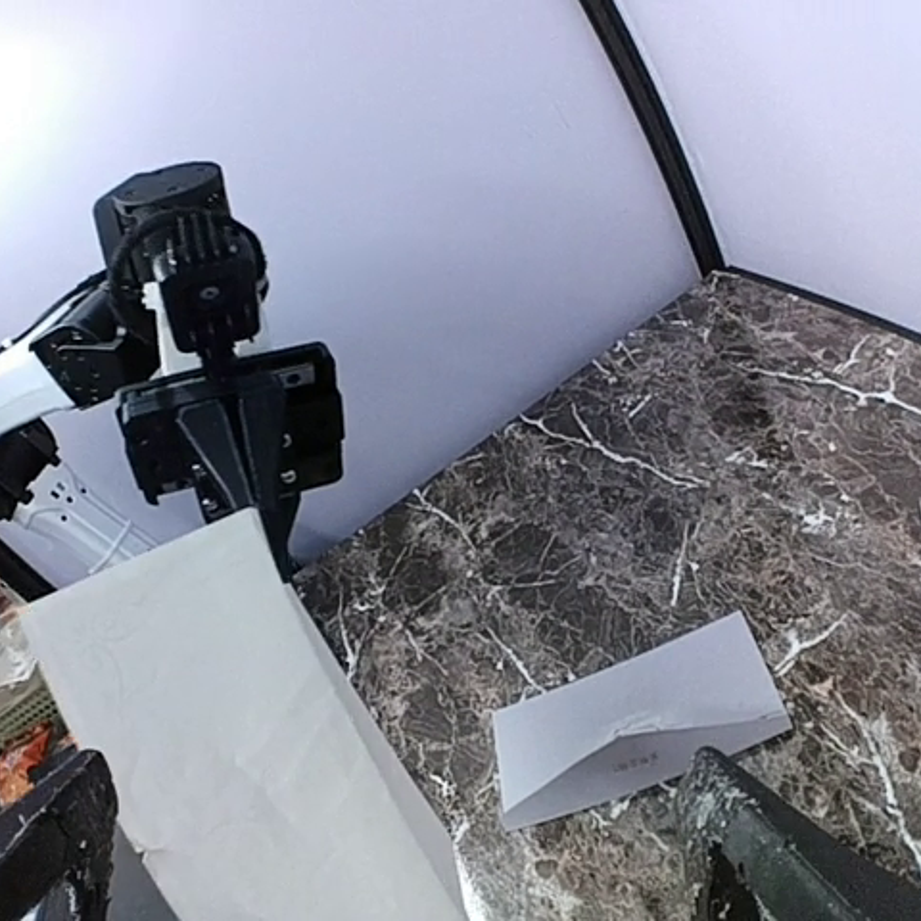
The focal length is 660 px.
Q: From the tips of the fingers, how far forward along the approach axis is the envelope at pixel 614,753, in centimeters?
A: 20.9 cm
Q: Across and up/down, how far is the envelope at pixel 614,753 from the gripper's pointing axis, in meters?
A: 0.146 m right, then 0.258 m down
